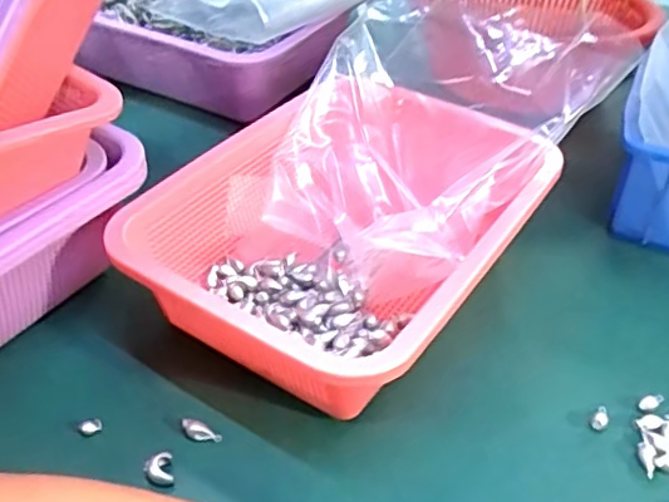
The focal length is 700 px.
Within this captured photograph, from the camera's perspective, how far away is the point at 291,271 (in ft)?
1.496

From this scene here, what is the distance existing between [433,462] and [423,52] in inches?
12.23

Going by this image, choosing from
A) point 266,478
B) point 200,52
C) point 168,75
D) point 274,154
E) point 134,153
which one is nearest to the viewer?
point 266,478

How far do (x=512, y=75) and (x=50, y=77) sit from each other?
313 millimetres

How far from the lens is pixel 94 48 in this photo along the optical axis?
2.062ft

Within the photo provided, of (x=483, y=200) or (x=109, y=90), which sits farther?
(x=483, y=200)

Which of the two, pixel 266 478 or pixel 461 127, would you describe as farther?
pixel 461 127

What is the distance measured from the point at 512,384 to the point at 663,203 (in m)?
0.184

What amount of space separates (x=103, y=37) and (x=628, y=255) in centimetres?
47.1

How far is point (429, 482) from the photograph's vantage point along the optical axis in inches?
14.67

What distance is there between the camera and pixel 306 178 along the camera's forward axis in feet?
1.639

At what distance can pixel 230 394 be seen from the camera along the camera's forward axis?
39.5 cm

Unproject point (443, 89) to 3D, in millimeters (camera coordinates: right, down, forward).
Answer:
(83, -122, 533)

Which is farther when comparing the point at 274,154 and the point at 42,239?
the point at 274,154

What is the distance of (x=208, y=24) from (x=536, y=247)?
0.336 metres

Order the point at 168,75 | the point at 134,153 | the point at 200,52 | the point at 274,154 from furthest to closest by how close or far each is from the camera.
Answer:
1. the point at 168,75
2. the point at 200,52
3. the point at 274,154
4. the point at 134,153

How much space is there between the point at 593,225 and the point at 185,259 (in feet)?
1.024

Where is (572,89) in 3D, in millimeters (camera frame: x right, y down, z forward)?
(151, -102, 447)

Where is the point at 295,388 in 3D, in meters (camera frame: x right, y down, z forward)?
(-0.021, 0.073, 0.373)

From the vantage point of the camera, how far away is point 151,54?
0.605 metres

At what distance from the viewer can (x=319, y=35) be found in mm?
622

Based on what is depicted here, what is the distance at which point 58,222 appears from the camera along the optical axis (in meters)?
0.375

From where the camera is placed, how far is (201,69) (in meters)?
0.595
